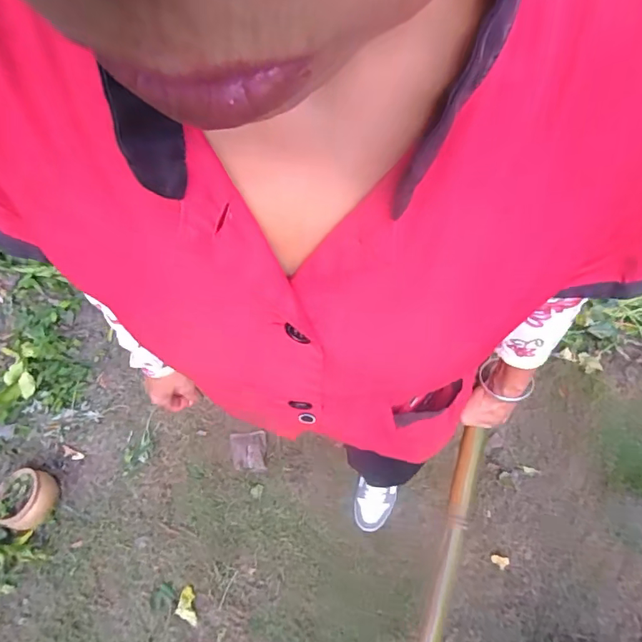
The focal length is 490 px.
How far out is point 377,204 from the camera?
20.2 cm

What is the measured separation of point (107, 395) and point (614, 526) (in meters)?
1.260

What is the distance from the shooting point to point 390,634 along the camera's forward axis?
103.3cm

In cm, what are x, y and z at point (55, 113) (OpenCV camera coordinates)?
(-11.4, -8.9, 20.8)

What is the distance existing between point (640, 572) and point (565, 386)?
1.386 feet

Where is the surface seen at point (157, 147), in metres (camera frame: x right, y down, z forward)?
(-0.058, -0.062, 0.174)

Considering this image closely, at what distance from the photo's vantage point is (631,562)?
3.485ft

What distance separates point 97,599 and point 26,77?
3.979 ft

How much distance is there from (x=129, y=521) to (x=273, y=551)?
0.352m

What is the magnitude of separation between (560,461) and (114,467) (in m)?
1.086

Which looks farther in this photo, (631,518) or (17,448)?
(17,448)

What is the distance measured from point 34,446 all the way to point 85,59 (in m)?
1.271

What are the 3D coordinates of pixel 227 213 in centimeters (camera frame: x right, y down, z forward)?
(-3.9, -4.5, 20.3)

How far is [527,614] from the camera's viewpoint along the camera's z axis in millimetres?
1042

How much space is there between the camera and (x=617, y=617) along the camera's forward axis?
1032 mm

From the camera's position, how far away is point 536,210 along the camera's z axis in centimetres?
23.4

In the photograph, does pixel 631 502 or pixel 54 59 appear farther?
pixel 631 502

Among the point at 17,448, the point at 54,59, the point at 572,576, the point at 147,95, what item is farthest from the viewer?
the point at 17,448

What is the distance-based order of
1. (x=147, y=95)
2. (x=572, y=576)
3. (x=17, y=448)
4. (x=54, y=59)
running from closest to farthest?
1. (x=147, y=95)
2. (x=54, y=59)
3. (x=572, y=576)
4. (x=17, y=448)

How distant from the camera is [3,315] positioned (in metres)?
1.322

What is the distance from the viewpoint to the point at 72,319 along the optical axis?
132.7 centimetres

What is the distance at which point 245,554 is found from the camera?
1122 mm

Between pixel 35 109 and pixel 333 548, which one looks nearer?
pixel 35 109
